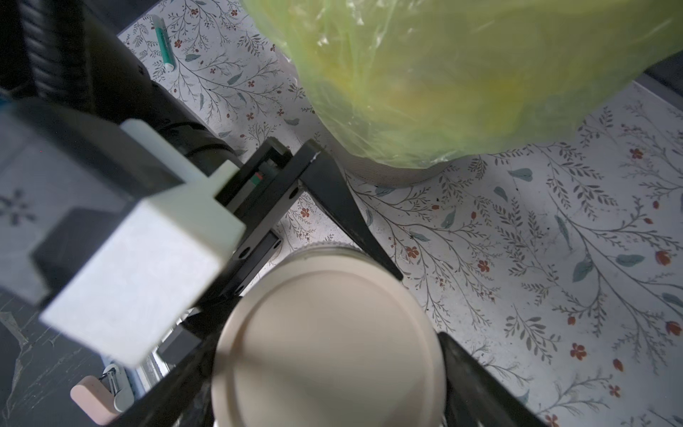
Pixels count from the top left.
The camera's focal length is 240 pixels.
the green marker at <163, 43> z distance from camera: 471 mm
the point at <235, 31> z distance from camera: 466 mm
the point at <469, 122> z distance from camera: 134 mm
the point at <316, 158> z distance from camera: 123 mm
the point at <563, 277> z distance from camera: 299 mm
